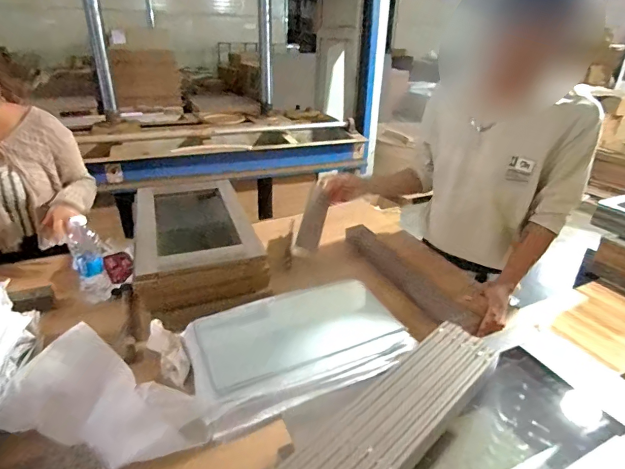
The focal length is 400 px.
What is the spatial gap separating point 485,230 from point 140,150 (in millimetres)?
2038

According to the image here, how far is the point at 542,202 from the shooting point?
1026 millimetres

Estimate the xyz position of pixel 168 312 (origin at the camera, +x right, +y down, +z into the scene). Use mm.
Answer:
(-335, 183, 922)

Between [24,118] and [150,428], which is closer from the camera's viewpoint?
[150,428]

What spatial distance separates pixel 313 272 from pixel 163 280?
1.373 feet

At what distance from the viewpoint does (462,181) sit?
1.079 meters

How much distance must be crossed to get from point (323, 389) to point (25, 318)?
0.631 meters

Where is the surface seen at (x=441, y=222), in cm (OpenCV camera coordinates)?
(37.6, -3.5, 115.6)

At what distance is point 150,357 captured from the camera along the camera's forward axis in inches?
33.60

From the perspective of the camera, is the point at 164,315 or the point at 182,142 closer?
the point at 164,315

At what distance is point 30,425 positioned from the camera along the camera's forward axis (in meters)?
0.666

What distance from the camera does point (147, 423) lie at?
63.8cm

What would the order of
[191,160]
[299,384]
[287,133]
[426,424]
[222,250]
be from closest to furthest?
[426,424] → [299,384] → [222,250] → [191,160] → [287,133]

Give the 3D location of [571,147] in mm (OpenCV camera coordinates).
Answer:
(639, -213, 974)

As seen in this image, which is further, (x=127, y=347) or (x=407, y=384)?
(x=127, y=347)

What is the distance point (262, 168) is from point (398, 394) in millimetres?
2143

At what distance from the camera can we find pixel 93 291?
3.322ft

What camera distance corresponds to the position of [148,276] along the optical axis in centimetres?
88.2

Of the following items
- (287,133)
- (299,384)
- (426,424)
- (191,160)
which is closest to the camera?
(426,424)

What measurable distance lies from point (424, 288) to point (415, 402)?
0.481 m

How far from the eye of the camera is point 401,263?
1112 mm

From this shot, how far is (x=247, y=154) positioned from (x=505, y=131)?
5.738ft

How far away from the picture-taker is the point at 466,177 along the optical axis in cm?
106.7
